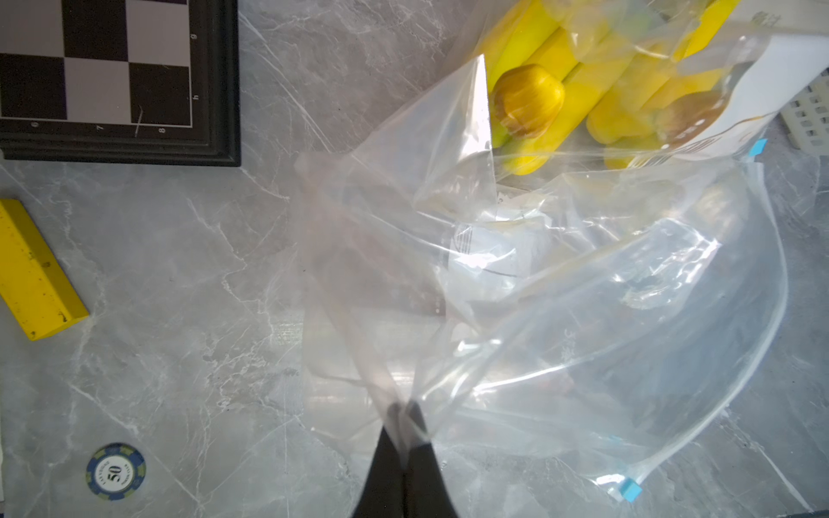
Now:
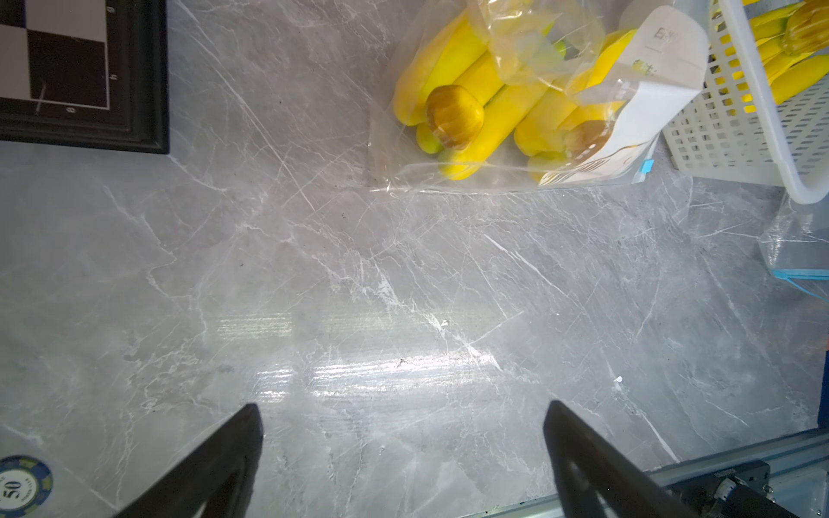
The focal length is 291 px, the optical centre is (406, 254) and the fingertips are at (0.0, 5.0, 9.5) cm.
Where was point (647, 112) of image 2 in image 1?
[776, 74]
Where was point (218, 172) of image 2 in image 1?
[283, 181]
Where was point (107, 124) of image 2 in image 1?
[190, 140]
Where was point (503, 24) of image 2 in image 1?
out of view
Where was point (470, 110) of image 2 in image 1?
[548, 90]
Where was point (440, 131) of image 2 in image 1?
[510, 118]
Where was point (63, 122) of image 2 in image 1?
[155, 142]
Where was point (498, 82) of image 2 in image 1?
[572, 62]
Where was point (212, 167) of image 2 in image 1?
[278, 176]
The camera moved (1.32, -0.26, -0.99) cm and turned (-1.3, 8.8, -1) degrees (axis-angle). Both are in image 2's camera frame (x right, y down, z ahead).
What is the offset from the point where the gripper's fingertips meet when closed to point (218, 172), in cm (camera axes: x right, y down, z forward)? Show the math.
Match in image 1: (283, 181)
Lens distortion: small
Without the rotation = (283, 181) rotated by (1.3, -8.8, 1) degrees = (227, 165)
Disparity in x = 227 - 218 = 9 px, too small to triangulate
Depth by eye ~ 22.4 cm
Right of the camera ~ -14.5 cm
Down from the camera ~ -5.9 cm
From the fingertips = (right, down, depth) - fingertips = (-14.5, -5.9, 22.4) - (0.0, 5.0, 9.5) = (-14.5, -10.9, 12.9) cm
Between the fingers? no
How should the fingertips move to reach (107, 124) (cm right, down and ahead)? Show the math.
Match in image 1: (190, 140)
Lens distortion: small, but non-square pixels can throw off triangulation
Depth by eye ~ 17.5 cm
Right of the camera ~ -18.0 cm
Down from the camera ~ -7.4 cm
From the fingertips = (right, down, depth) - fingertips = (-18.0, -7.4, 17.5) - (0.0, 5.0, 9.5) = (-18.0, -12.4, 8.0) cm
Between the fingers? no
